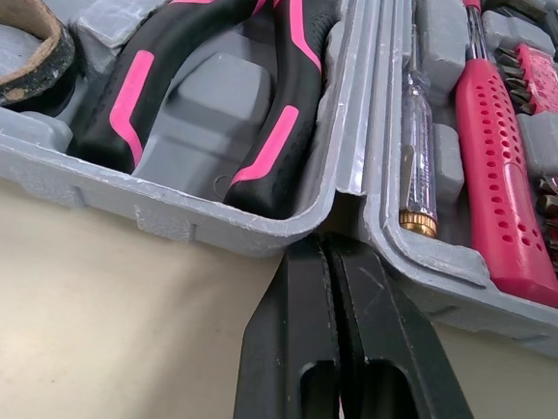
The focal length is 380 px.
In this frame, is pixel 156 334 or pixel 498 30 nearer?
pixel 156 334

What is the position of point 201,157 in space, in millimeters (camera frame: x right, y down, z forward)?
(-21, -14, 103)

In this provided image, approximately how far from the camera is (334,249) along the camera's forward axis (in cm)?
8.5

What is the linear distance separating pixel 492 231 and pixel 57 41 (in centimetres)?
12.2

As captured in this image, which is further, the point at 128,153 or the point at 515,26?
the point at 515,26

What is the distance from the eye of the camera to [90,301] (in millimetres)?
82

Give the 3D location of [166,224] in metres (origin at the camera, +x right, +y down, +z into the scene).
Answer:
(-0.025, 0.003, 0.086)

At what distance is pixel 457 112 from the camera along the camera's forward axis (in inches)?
5.26

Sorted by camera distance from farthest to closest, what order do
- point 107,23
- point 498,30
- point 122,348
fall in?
point 498,30
point 107,23
point 122,348

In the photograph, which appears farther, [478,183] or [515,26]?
[515,26]

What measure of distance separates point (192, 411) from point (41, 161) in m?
0.058

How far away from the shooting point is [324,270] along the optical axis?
0.079 meters

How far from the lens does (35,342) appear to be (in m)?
0.076

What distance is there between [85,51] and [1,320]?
69 millimetres

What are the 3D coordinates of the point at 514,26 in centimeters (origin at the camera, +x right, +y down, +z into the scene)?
(11.0, -8.6, 17.2)

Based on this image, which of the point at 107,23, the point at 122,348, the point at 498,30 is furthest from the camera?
the point at 498,30

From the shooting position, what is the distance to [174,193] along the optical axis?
7.8cm

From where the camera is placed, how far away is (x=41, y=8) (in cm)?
9.6

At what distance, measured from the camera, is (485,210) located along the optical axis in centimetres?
10.7

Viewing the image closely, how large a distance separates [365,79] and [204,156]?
0.054m

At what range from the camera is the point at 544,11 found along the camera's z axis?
0.648ft

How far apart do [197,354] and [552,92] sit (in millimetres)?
166
